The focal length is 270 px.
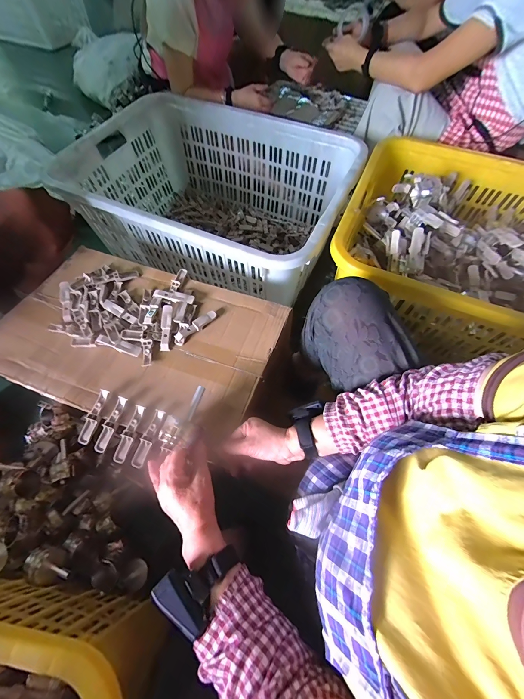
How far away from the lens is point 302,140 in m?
0.843

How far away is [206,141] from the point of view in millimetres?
995

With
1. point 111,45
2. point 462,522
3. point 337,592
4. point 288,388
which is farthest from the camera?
point 111,45

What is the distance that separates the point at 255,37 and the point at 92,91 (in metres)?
1.184

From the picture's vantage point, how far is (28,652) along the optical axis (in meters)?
0.325

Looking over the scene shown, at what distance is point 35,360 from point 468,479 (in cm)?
73.6

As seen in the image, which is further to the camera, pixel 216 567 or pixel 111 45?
pixel 111 45

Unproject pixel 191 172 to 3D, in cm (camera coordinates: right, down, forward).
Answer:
(-29.3, -73.4, 112.0)

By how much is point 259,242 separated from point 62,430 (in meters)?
0.906

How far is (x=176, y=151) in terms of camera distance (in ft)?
3.485

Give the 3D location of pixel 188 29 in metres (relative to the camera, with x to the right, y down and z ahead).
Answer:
(-0.225, -0.980, 0.829)

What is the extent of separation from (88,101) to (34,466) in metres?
2.133

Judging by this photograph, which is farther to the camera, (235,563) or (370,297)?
(370,297)

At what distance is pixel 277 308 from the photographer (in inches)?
23.71

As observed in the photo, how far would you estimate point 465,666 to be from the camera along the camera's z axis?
0.535ft

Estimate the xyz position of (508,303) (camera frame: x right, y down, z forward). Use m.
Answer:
(0.660, -0.123, 0.723)

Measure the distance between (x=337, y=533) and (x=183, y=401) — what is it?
34.1 cm

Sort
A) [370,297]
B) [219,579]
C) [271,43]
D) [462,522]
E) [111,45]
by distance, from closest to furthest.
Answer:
[462,522], [219,579], [370,297], [271,43], [111,45]

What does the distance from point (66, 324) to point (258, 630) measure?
0.632m

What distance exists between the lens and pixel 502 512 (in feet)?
0.606

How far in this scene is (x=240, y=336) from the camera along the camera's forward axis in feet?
1.939

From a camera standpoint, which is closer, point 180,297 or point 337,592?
point 337,592

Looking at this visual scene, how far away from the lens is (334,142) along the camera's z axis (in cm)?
80.1
